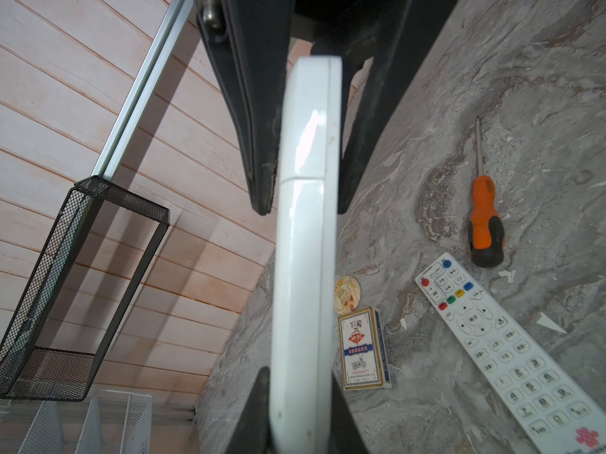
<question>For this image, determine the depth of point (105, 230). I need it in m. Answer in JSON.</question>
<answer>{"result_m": 0.501}</answer>
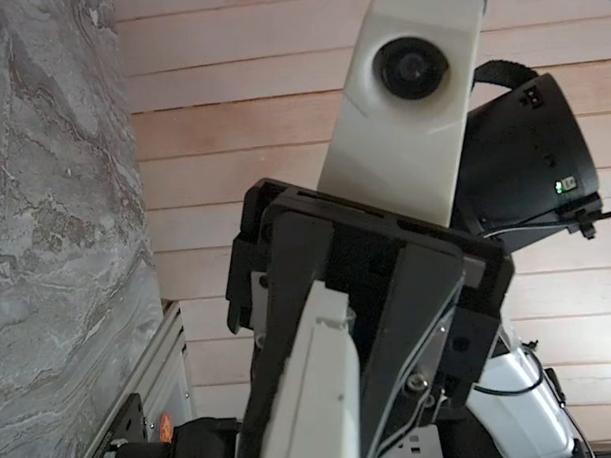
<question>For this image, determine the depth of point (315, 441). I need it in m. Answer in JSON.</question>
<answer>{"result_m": 0.092}</answer>
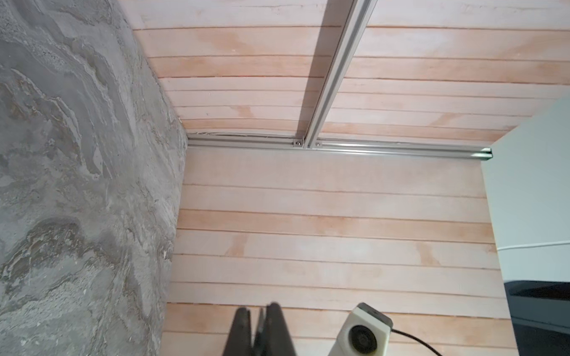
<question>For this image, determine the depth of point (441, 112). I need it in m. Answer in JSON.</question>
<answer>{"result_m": 0.779}</answer>
